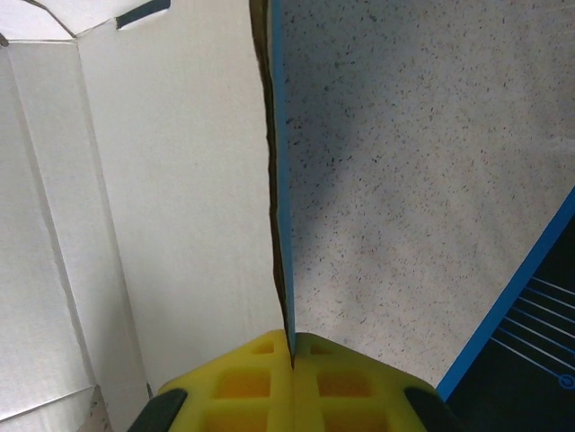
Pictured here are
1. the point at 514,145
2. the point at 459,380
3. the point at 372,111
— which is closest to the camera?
the point at 372,111

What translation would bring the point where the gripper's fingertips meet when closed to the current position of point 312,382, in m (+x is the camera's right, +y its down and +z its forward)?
(0.003, -0.004, -0.027)

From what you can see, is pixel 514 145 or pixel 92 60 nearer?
pixel 92 60

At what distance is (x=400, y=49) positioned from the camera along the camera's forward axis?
268 mm

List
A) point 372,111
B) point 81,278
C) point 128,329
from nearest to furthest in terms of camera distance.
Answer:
point 81,278, point 128,329, point 372,111

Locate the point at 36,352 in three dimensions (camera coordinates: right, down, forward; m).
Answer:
(-0.142, 0.074, 0.195)

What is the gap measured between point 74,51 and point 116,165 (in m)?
0.058

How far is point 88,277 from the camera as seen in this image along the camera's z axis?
200 mm

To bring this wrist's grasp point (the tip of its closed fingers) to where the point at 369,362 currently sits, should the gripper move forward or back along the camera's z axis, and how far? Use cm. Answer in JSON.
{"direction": "back", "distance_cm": 2.1}

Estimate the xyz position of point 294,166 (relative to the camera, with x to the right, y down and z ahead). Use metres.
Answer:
(0.004, -0.037, 0.250)

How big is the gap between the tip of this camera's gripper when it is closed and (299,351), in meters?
0.016

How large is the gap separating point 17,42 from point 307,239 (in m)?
0.204

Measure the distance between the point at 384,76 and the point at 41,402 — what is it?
31.2 centimetres

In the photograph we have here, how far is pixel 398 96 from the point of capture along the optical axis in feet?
0.918

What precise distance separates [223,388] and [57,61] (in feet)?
0.588

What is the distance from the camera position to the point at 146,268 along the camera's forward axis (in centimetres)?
20.6

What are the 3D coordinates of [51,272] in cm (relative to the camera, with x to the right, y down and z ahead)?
(-12.9, 2.9, 18.9)

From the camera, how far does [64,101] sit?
0.175 m

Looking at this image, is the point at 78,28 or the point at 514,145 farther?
the point at 514,145

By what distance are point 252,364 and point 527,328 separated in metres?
0.548

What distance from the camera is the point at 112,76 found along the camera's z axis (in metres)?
0.177

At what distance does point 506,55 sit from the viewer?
33.4 centimetres

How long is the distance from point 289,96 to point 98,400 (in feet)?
0.756

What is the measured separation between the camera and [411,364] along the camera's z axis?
40.4 cm

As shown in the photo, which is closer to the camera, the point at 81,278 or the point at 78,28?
the point at 78,28

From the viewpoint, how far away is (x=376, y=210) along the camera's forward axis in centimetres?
30.3

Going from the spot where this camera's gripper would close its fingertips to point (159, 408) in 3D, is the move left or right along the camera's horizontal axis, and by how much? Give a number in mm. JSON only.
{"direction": "left", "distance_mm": 23}
